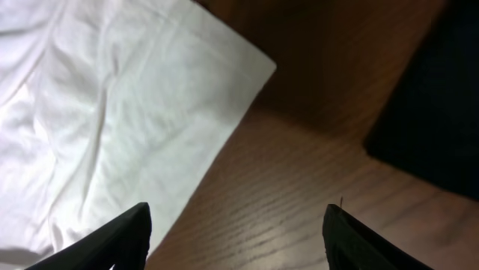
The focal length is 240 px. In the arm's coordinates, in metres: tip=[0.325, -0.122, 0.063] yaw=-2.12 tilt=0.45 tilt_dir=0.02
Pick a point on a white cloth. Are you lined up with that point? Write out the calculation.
White cloth: at (133, 79)
Going straight down, the gripper lands at: (265, 179)
Offset right in the image ≈ -0.103 m
Offset up in the image ≈ 0.072 m
Image right, in the arm's axes = (cos(yaw), sin(yaw)) = (cos(-2.12), sin(-2.12)) = (-0.522, -0.853)
Image up, in the arm's axes = (-sin(yaw), cos(yaw)) = (0.853, -0.522)
Move = offset right × image right + offset up × image up = -0.103 × (-0.522, -0.853) + 0.072 × (0.853, -0.522) = (0.115, 0.050) m
Goal = tip + move = (0.325, -0.122) + (0.115, 0.050) = (0.440, -0.072) m
Distance to move = √(0.115² + 0.050²) = 0.125 m
Lined up (within 0.02 m)? 0.125 ≥ 0.02, so no
